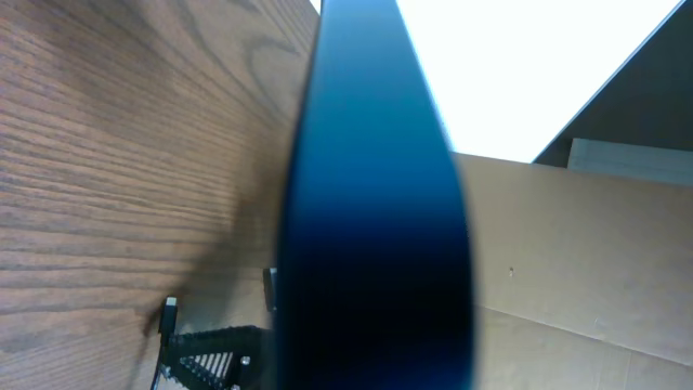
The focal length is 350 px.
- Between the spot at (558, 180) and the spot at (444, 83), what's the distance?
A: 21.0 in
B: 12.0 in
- A
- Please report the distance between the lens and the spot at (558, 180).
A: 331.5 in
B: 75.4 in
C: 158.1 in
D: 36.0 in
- D
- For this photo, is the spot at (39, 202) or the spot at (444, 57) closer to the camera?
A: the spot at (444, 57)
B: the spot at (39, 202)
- B
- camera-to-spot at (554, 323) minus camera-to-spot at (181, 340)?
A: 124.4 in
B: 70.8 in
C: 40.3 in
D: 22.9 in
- D
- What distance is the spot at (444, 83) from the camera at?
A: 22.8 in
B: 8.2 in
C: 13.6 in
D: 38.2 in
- A
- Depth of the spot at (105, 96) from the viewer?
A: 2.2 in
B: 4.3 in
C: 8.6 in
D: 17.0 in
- C
